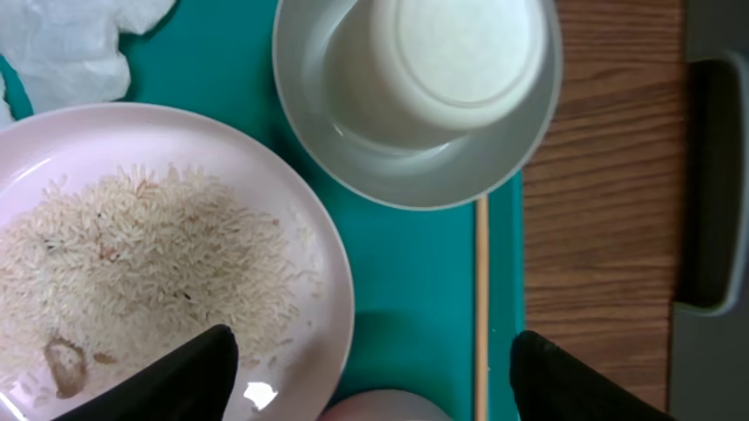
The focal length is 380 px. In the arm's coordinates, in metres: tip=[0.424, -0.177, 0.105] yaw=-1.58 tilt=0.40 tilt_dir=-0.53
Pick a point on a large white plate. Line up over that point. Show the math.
Large white plate: pixel (74, 142)
Going straight down, the gripper lands at: (335, 262)
Offset right in the picture: about -0.111 m
Offset up in the picture: about 0.055 m
Picture right, in the arm's axes = (cos(yaw), sin(yaw)) = (cos(-1.58), sin(-1.58)) = (-0.009, -1.000)
Picture up, in the arm's axes = (-sin(yaw), cos(yaw)) = (1.000, -0.009)
Move = offset right * picture right + offset up * picture up = -0.111 * (-0.009, -1.000) + 0.055 * (1.000, -0.009) = (0.056, 0.111) m
New position = tip + move = (0.424, -0.177) + (0.056, 0.111) = (0.480, -0.066) m
Distance to move = sqrt(0.056^2 + 0.111^2) = 0.124 m
Already lined up (within 0.02 m)? 0.124 >= 0.02, so no
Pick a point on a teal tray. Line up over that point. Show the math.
Teal tray: pixel (201, 60)
Going straight down, the gripper lands at: (335, 262)
Offset right in the picture: about -0.061 m
Offset up in the picture: about 0.094 m
Picture right, in the arm's axes = (cos(yaw), sin(yaw)) = (cos(-1.58), sin(-1.58)) = (-0.009, -1.000)
Picture up, in the arm's axes = (-sin(yaw), cos(yaw)) = (1.000, -0.009)
Move = offset right * picture right + offset up * picture up = -0.061 * (-0.009, -1.000) + 0.094 * (1.000, -0.009) = (0.095, 0.060) m
New position = tip + move = (0.424, -0.177) + (0.095, 0.060) = (0.519, -0.117) m
Distance to move = sqrt(0.095^2 + 0.060^2) = 0.112 m
Already lined up (within 0.02 m)? 0.112 >= 0.02, so no
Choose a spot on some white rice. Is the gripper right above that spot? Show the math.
White rice: pixel (142, 259)
Going straight down, the gripper lands at: (335, 262)
Offset right in the picture: about -0.088 m
Offset up in the picture: about 0.002 m
Picture right, in the arm's axes = (cos(yaw), sin(yaw)) = (cos(-1.58), sin(-1.58)) = (-0.009, -1.000)
Picture up, in the arm's axes = (-sin(yaw), cos(yaw)) = (1.000, -0.009)
Move = offset right * picture right + offset up * picture up = -0.088 * (-0.009, -1.000) + 0.002 * (1.000, -0.009) = (0.003, 0.088) m
New position = tip + move = (0.424, -0.177) + (0.003, 0.088) = (0.427, -0.089) m
Distance to move = sqrt(0.003^2 + 0.088^2) = 0.088 m
Lined up (within 0.02 m)? 0.088 >= 0.02, so no
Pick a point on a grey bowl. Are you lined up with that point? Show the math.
Grey bowl: pixel (438, 179)
Going straight down, the gripper lands at: (335, 262)
Offset right in the picture: about 0.045 m
Offset up in the picture: about 0.040 m
Picture right, in the arm's axes = (cos(yaw), sin(yaw)) = (cos(-1.58), sin(-1.58)) = (-0.009, -1.000)
Picture up, in the arm's axes = (-sin(yaw), cos(yaw)) = (1.000, -0.009)
Move = offset right * picture right + offset up * picture up = 0.045 * (-0.009, -1.000) + 0.040 * (1.000, -0.009) = (0.040, -0.045) m
New position = tip + move = (0.424, -0.177) + (0.040, -0.045) = (0.464, -0.222) m
Distance to move = sqrt(0.040^2 + (-0.045)^2) = 0.060 m
Lined up (within 0.02 m)? 0.060 >= 0.02, so no
